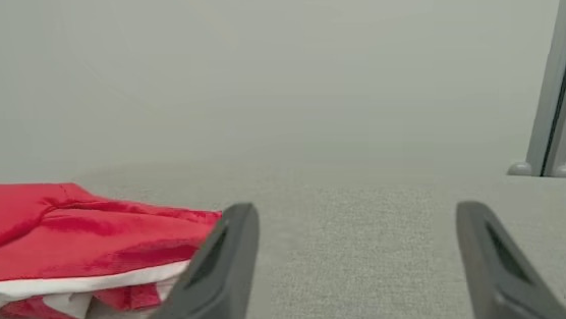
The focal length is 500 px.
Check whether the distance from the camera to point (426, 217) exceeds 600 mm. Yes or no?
No

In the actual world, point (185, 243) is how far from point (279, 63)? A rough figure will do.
Approximately 539 mm

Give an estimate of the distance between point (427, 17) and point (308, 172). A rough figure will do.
Approximately 374 mm

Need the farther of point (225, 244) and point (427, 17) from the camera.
Point (427, 17)

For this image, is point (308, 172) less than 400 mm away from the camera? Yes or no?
No

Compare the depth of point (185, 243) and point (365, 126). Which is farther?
Point (365, 126)

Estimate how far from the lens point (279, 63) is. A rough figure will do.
Approximately 799 mm

